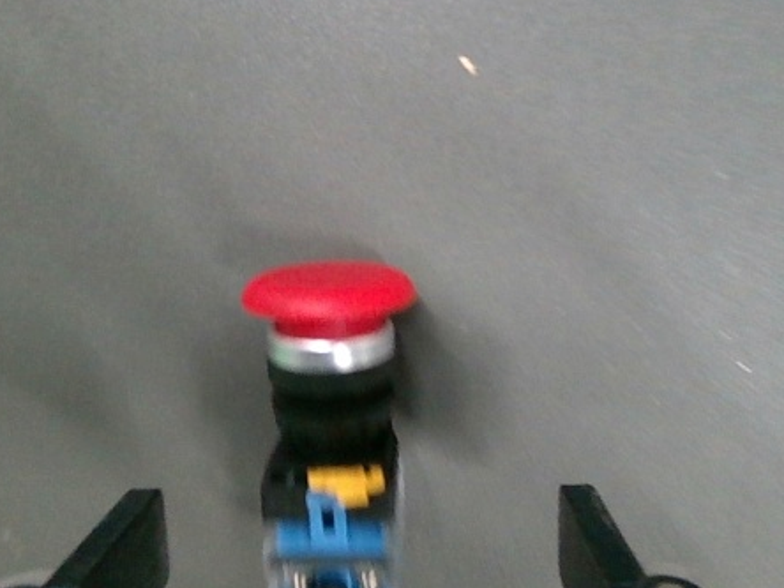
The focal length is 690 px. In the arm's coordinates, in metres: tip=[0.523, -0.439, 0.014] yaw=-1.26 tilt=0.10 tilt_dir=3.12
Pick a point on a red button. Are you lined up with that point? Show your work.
Red button: at (334, 301)
Spot straight below the gripper: (365, 532)
Gap right in the image: about -0.004 m
Gap up in the image: about 0.059 m
Image right, in the arm's axes = (cos(yaw), sin(yaw)) = (cos(-1.26), sin(-1.26)) = (0.306, -0.952)
Image up, in the arm's axes = (-sin(yaw), cos(yaw)) = (0.952, 0.306)
Move = gap right * image right + gap up * image up = -0.004 * (0.306, -0.952) + 0.059 * (0.952, 0.306) = (0.055, 0.022) m
New position = tip + move = (0.523, -0.439) + (0.055, 0.022) = (0.578, -0.417) m
Distance to move = sqrt(0.055^2 + 0.022^2) = 0.059 m
Lined up (within 0.02 m)? 0.059 >= 0.02, so no
